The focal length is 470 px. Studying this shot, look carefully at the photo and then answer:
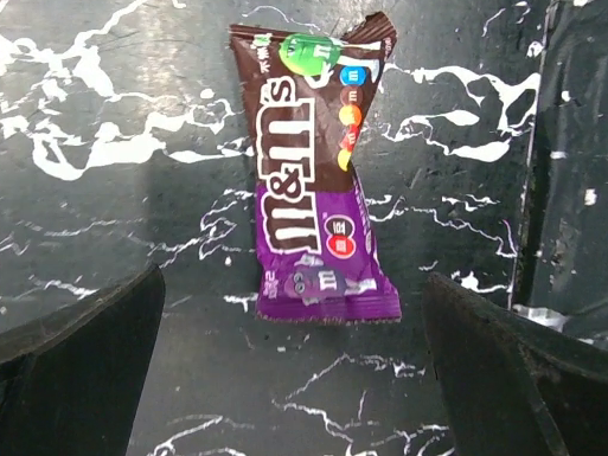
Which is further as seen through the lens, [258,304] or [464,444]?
[258,304]

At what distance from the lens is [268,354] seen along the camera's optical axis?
221mm

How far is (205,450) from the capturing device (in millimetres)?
229

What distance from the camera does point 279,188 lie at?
0.178 metres

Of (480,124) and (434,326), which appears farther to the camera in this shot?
(480,124)

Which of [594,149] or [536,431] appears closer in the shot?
[536,431]

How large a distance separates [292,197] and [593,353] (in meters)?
0.114

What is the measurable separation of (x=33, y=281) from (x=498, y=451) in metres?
0.188

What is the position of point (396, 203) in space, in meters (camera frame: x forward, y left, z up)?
(0.211, -0.042, 0.011)

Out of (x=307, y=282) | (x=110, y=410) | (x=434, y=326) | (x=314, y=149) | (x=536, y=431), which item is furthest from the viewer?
(x=307, y=282)

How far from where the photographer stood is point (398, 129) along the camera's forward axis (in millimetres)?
202

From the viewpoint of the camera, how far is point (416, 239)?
216 mm

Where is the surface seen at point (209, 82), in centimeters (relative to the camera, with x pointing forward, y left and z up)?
(18.7, 3.8, 5.9)

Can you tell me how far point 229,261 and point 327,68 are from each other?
9.3cm

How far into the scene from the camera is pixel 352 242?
7.19 inches

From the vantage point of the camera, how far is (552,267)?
0.231m

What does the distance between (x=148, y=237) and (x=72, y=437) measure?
0.382 feet

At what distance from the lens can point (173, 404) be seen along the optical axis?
221 mm

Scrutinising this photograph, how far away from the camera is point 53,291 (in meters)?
0.200

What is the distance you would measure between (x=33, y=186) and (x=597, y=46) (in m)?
0.251

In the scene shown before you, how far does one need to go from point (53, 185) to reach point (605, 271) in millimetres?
263

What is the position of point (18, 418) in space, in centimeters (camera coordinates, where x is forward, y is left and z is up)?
(7.3, 4.6, -3.1)

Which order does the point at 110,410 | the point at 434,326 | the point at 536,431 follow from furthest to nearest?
the point at 434,326 → the point at 110,410 → the point at 536,431
